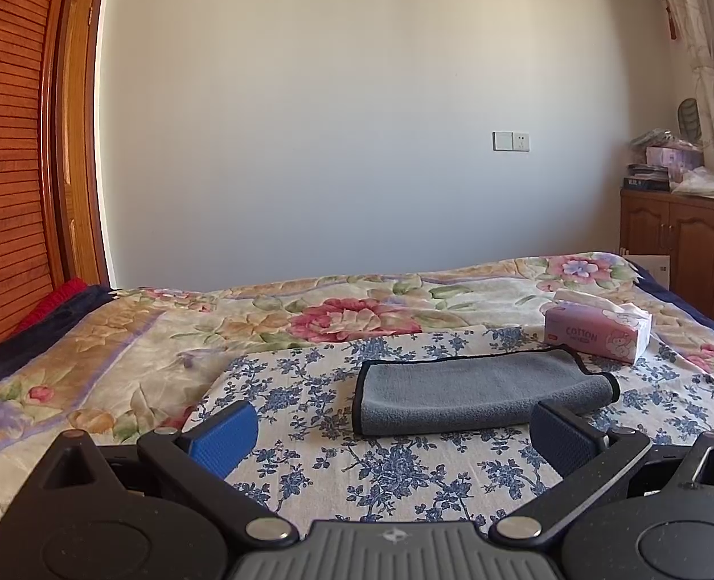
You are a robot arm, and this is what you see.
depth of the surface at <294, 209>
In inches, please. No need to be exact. 70
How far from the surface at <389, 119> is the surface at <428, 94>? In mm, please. 205
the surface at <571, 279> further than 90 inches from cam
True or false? False
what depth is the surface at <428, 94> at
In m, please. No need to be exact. 1.65
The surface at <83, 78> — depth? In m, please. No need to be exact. 1.48
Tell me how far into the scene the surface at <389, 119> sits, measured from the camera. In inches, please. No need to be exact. 66
